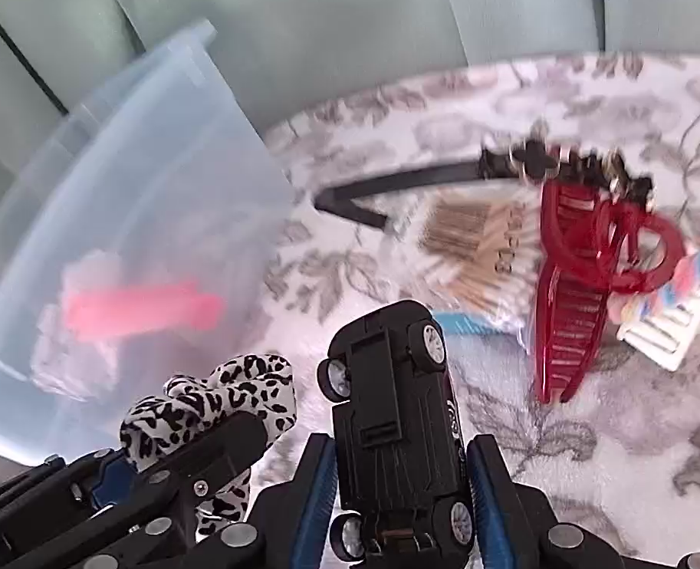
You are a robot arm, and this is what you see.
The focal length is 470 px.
### In this picture, how far from the camera is the surface at column 307, row 45? Round it.
37 cm

### Determine whether the surface at column 48, row 165 is positioned farther from the camera than the toy car seen at column 394, row 432. Reply YES or NO.
YES

### What's the depth to the surface at column 228, row 231? Round it.
31 cm

### Check which of the surface at column 499, row 77 and the surface at column 454, row 272 is farther from the camera.
The surface at column 499, row 77

### How far apart, point to point, are the toy car seen at column 394, row 432 and the surface at column 319, row 337? Round it.
18 cm

### Is the surface at column 481, row 458 more in the foreground than the surface at column 319, row 337? Reply YES or NO.
YES

